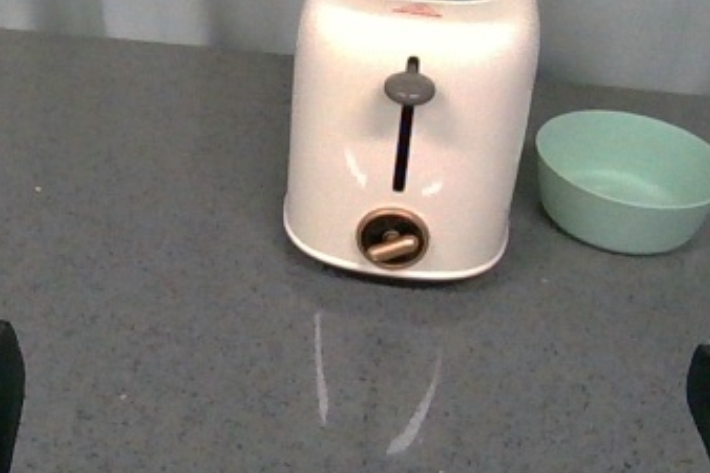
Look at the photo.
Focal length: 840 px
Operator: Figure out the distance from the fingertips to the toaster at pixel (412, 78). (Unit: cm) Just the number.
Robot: 30.1
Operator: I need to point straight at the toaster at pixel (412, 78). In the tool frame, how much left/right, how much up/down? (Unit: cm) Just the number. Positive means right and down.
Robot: 5.6, 8.5
